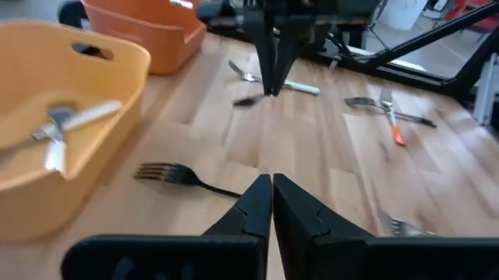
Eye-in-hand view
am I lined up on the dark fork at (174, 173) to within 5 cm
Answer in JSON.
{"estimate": false}
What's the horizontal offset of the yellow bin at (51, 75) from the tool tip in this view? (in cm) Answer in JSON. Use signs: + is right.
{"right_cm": -24}
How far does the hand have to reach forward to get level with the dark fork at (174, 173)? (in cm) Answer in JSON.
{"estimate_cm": 13}
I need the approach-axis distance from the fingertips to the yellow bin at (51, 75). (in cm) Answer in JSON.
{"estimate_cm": 20}
